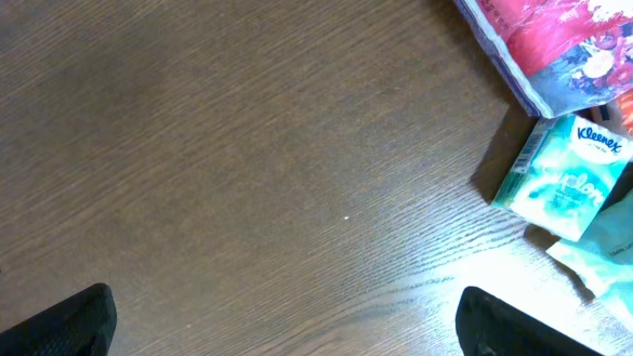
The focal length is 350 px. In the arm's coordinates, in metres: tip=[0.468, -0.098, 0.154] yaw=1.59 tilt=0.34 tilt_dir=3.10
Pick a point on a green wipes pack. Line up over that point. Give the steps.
Green wipes pack: pixel (574, 157)
Where the gripper would land: (280, 206)
Offset right in the picture ~ 0.190 m
Offset up in the picture ~ 0.036 m
Picture right, in the arm's axes = (cos(yaw), sin(yaw)) = (cos(1.59), sin(1.59)) = (-0.019, 1.000)
Picture up, in the arm's axes = (-sin(yaw), cos(yaw)) = (-1.000, -0.019)
Move = offset right * picture right + offset up * picture up = 0.190 * (-0.019, 1.000) + 0.036 * (-1.000, -0.019) = (-0.040, 0.189) m
Goal = tip + move = (0.468, -0.098) + (-0.040, 0.189) = (0.428, 0.091) m
Length of the move = sqrt((-0.040)**2 + 0.189**2) = 0.193 m
Already lined up (within 0.02 m)? 0.193 >= 0.02, so no
